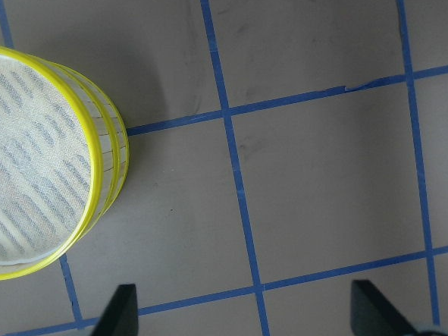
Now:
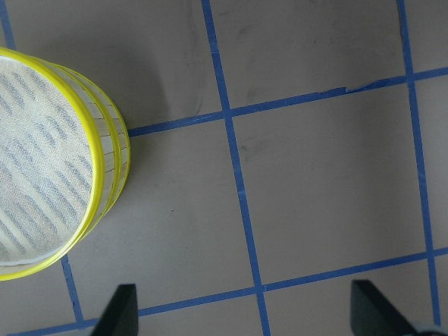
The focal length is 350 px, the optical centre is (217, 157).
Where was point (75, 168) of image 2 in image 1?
[74, 167]
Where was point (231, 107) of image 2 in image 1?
[230, 106]
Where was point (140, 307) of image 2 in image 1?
[140, 307]
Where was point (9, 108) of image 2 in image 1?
[7, 107]
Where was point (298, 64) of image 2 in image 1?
[297, 63]
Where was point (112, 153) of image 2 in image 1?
[111, 152]
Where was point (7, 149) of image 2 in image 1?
[6, 148]
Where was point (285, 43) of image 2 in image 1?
[284, 42]
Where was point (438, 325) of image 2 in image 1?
[437, 324]
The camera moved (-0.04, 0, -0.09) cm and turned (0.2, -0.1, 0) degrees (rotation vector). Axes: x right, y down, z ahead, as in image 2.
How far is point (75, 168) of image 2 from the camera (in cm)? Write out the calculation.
In image 1: (74, 167)
Lens distortion: small
Without the rotation = (74, 167) rotated by (-0.2, 0.1, 0) degrees = (75, 168)
Disparity in x = 75 - 75 = 0 px, too small to triangulate
Estimated depth: about 35.3 cm
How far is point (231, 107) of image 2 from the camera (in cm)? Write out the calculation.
In image 1: (230, 106)
Lens distortion: small
Without the rotation = (230, 106) rotated by (-0.2, 0.1, 0) degrees = (231, 107)
Disparity in x = 231 - 231 = 0 px, too small to triangulate
Estimated depth: about 43.8 cm
